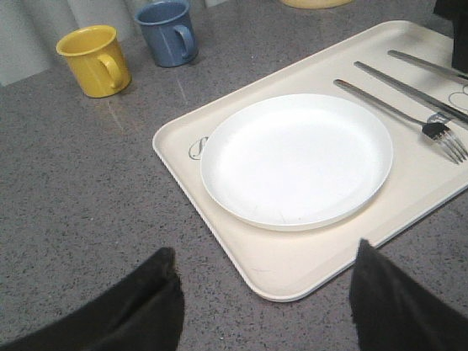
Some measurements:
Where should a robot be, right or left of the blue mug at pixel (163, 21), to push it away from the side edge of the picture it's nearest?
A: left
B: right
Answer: A
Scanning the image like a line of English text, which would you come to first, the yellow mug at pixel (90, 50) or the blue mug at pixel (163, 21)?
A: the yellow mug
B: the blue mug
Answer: A
